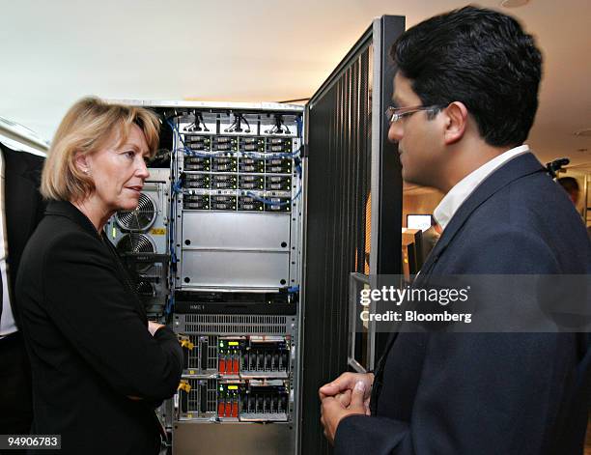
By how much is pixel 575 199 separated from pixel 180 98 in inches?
192

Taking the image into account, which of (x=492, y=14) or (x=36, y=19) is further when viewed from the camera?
(x=36, y=19)

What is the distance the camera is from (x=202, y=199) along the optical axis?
237cm

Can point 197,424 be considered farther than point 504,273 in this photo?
Yes

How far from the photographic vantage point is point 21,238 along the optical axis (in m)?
1.53

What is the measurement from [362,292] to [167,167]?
147cm

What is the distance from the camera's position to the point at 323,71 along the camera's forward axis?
500 cm

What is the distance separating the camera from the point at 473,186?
0.79 metres

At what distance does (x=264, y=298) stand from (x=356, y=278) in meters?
1.13

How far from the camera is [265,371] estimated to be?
7.76 ft

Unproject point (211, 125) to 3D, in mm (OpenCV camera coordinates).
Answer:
(-438, -537, 2375)

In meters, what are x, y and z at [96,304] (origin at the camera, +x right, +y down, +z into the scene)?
(-0.47, 0.18, 1.06)

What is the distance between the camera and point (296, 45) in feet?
14.0

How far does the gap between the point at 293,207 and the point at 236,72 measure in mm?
3231

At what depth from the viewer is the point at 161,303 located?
2301mm

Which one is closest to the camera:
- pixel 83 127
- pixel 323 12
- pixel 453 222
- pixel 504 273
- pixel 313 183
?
pixel 504 273

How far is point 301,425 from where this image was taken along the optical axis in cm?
221

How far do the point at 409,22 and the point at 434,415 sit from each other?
3.60m

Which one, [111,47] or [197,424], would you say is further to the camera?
[111,47]

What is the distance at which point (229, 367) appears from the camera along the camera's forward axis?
2.36 metres

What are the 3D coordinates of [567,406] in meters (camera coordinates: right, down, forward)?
(0.42, 0.27, 0.69)

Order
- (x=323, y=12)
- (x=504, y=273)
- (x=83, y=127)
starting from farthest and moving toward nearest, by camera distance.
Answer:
(x=323, y=12), (x=83, y=127), (x=504, y=273)

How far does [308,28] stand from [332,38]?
29 cm
